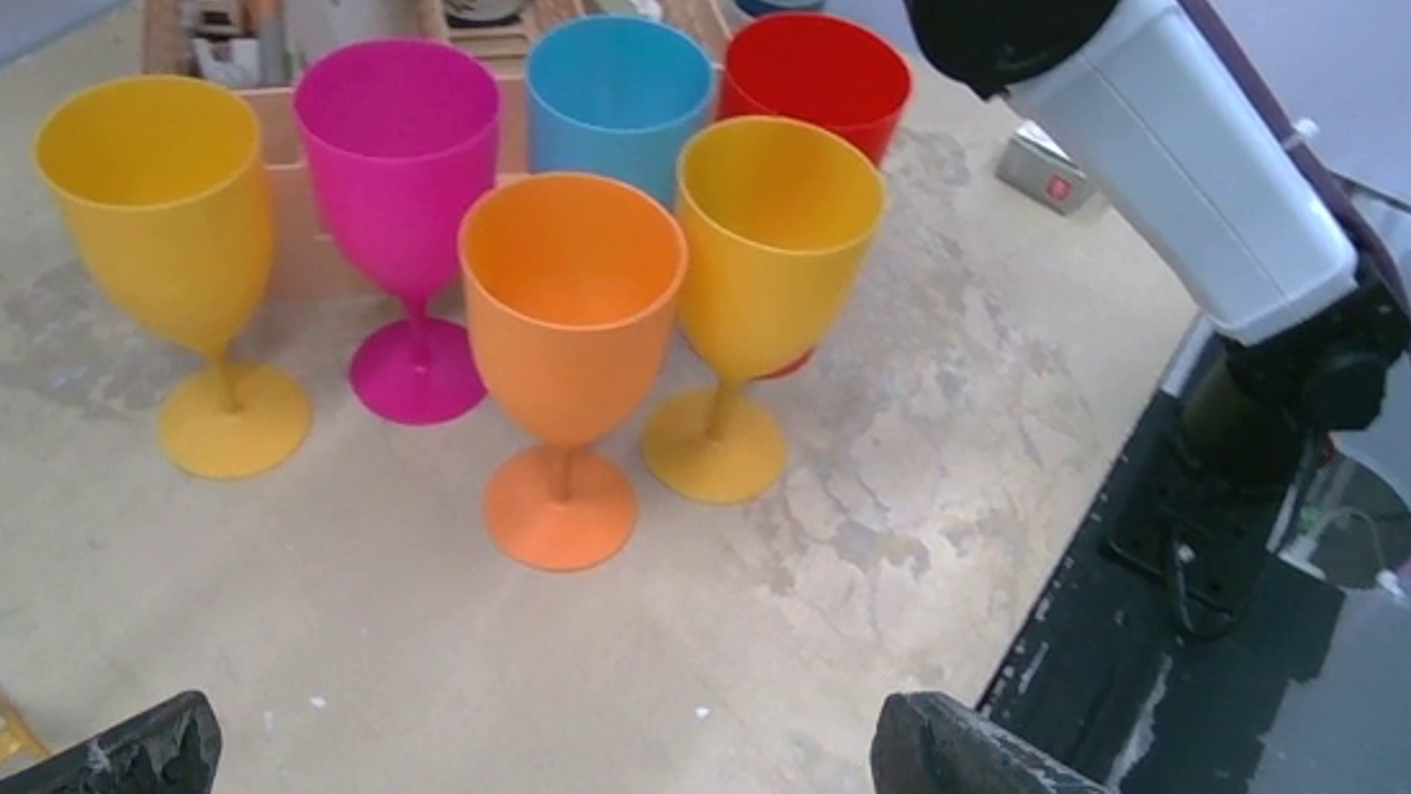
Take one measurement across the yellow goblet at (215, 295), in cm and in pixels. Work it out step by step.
True size ≈ 18.2 cm
Opposite edges: (120, 80), (287, 456)
Size in pixels = √((287 - 120)² + (456 - 80)²) = 411 px
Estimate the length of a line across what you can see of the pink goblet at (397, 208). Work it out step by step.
True size ≈ 18.2 cm
Opposite edges: (397, 39), (397, 422)
Size in pixels = 422 - 39 = 383 px
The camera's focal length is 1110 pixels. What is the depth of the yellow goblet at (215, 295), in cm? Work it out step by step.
Depth = focal length · true size / size in pixels = 1110 · 18.2 / 411 = 49.2 cm
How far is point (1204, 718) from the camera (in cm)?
49.2
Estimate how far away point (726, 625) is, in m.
0.510
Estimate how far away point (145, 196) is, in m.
0.461
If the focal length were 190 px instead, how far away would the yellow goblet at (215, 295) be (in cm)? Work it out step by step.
Depth = focal length · true size / size in pixels = 190 · 18.2 / 411 = 8.4 cm
